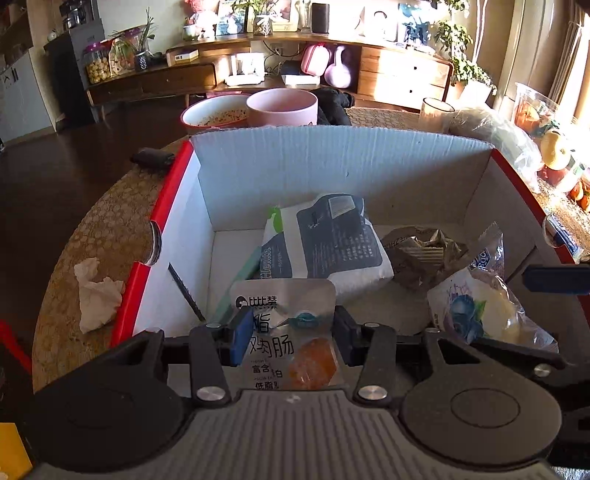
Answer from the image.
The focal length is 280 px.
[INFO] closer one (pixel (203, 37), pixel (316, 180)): pixel (316, 180)
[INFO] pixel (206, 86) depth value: 146.9 centimeters
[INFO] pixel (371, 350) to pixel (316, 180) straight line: 17.8 centimeters
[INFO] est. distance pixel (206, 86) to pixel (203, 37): 39.9 centimeters
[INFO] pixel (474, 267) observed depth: 14.7 centimeters
